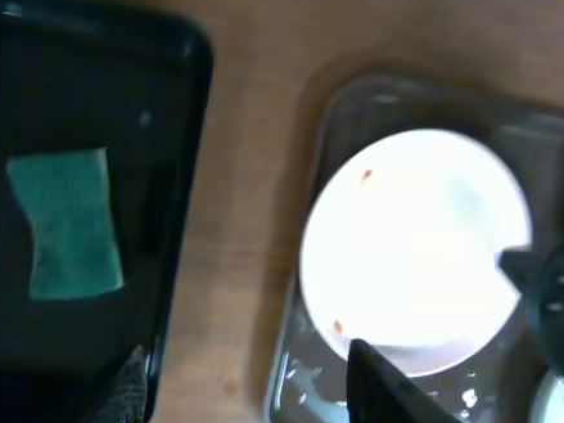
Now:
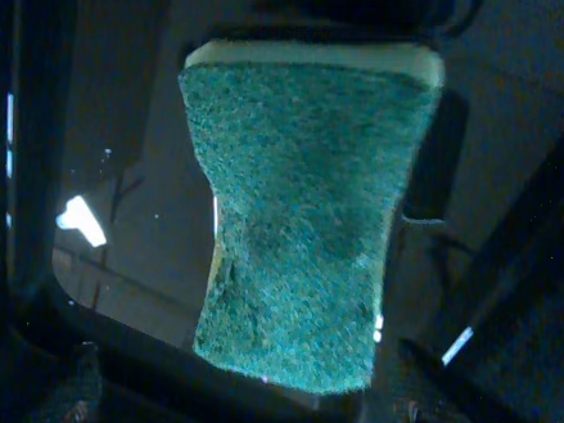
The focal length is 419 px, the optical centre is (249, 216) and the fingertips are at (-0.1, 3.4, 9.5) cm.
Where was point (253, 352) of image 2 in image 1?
[58, 280]
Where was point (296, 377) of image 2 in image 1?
[80, 288]
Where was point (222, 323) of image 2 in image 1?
[42, 272]
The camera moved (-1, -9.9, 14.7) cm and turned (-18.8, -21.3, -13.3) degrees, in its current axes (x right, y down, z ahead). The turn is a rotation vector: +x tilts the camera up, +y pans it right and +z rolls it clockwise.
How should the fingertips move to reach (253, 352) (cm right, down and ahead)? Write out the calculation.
Match in image 1: (58, 280)
Lens distortion: small
Without the rotation = (58, 280) rotated by (18.8, 21.3, 13.3) degrees = (231, 116)
Shift in y = 116 − 352 = -236 px
Pixels from centre = 116 − 216 = -100 px
Depth = (focal length × move down − pixels from centre × move ahead) / shift = (419 × (-9.9) − (-100) × 14.7) / (-236) = (-4148.1 − (-1470)) / (-236) = -2678.1 / (-236) = 11.3 cm
Right of the camera = (x − centre x) × depth / focal length = (253 − 249) × 11.3 / 419 = 0.1 cm
Down from the camera = (y − centre y) × depth / focal length = (352 − 216) × 11.3 / 419 = 3.7 cm
From the fingertips = (right, down, depth) − fingertips = (0.1, 3.7, 11.3) − (-0.1, 3.4, 9.5) = (0.2, 0.3, 1.8) cm
Is that point where the fingertips would close? no
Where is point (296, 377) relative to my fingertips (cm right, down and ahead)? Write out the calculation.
Match in image 1: (80, 288)
Lens distortion: small
Without the rotation = (80, 288) rotated by (18.8, 21.3, 13.3) degrees = (248, 128)
Shift in y = 128 − 377 = -249 px
Pixels from centre = 128 − 216 = -88 px
Depth = (focal length × move down − pixels from centre × move ahead) / shift = (419 × (-9.9) − (-88) × 14.7) / (-249) = (-4148.1 − (-1293.6)) / (-249) = -2854.5 / (-249) = 11.5 cm
Right of the camera = (x − centre x) × depth / focal length = (296 − 249) × 11.5 / 419 = 1.3 cm
Down from the camera = (y − centre y) × depth / focal length = (377 − 216) × 11.5 / 419 = 4.4 cm
From the fingertips = (right, down, depth) − fingertips = (1.3, 4.4, 11.5) − (-0.1, 3.4, 9.5) = (1.4, 1.0, 2.0) cm
Is that point where the fingertips would close? no
